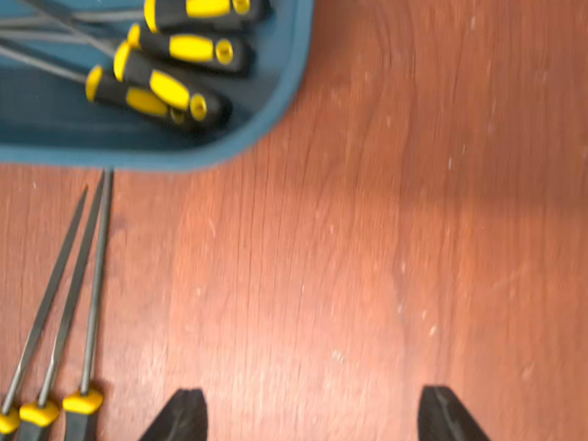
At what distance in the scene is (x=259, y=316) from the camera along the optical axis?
0.231 m

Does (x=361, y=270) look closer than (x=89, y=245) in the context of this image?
Yes

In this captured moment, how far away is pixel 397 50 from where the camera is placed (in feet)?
0.688

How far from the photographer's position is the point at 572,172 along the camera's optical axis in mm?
203

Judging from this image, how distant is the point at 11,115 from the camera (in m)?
0.240

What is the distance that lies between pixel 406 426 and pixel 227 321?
3.91 inches

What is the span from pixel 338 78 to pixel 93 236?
0.488ft

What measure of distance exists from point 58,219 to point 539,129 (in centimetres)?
24.8

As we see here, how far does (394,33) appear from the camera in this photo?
20.9cm

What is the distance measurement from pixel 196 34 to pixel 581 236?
0.674 ft

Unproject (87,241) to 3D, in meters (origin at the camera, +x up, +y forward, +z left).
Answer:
(-0.008, 0.240, 0.106)

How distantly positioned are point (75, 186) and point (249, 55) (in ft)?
0.372

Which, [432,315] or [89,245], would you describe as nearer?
[432,315]

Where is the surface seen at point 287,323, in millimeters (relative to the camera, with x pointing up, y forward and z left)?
(-46, 229, 3)

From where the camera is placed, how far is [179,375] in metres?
0.241

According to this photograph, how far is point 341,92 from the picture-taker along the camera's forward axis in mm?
216

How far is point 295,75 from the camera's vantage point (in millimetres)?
152

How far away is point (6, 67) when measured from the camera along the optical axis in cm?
23.9

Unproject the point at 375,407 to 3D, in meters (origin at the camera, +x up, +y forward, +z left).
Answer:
(-0.083, 0.226, -0.040)

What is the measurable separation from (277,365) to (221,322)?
0.112 feet

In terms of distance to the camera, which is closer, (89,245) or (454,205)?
(454,205)
